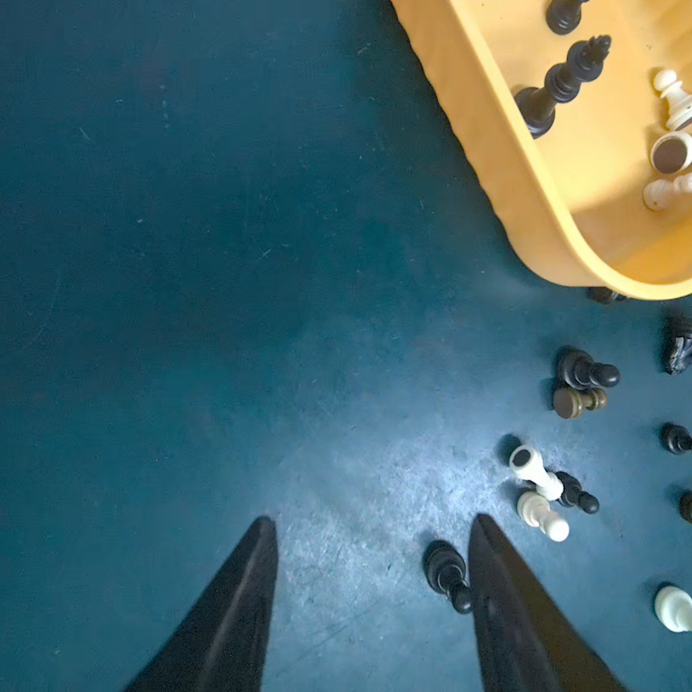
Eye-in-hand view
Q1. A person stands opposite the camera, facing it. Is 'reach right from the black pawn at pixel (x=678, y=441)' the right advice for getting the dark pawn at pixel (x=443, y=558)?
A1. Yes.

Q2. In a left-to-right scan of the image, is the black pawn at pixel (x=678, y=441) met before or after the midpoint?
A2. After.

